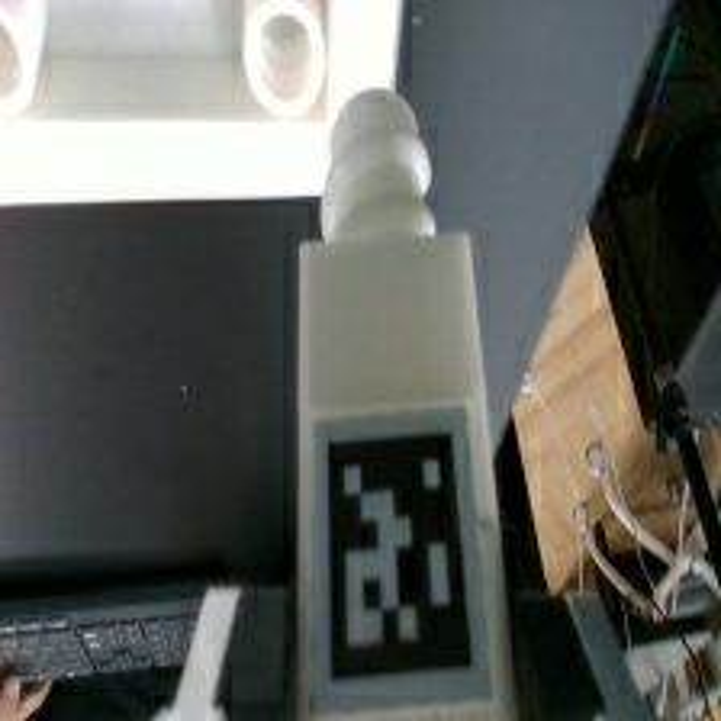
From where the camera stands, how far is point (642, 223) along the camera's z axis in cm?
133.3

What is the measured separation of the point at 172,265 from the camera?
0.302m

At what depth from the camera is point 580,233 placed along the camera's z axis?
34.7 cm

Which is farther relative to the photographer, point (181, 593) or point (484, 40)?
point (181, 593)

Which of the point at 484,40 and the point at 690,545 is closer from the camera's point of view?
the point at 484,40

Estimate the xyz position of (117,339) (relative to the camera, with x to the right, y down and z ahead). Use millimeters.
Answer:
(-159, -5, 326)

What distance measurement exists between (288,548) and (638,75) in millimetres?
382

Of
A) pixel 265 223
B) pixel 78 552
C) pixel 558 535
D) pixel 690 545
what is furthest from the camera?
pixel 558 535

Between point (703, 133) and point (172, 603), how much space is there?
4.552 feet

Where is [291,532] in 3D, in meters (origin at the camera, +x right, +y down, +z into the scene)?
(-0.073, 0.098, 0.499)

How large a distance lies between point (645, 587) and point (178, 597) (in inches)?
91.68

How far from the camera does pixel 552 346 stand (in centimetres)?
179.8

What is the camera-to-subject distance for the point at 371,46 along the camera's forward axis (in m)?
0.219

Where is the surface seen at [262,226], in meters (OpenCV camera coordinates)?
(-0.061, -0.042, 0.298)

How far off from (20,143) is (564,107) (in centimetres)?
27.3

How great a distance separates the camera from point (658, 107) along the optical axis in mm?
1229

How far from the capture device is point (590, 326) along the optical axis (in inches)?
69.97

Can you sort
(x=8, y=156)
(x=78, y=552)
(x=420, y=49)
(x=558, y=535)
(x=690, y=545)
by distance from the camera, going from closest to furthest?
(x=8, y=156), (x=420, y=49), (x=78, y=552), (x=690, y=545), (x=558, y=535)

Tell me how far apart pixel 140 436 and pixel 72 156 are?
182 millimetres

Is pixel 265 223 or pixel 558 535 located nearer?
pixel 265 223

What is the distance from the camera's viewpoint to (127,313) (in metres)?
0.316

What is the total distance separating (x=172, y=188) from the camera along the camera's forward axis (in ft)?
0.785

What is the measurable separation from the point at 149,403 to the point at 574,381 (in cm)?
182.6
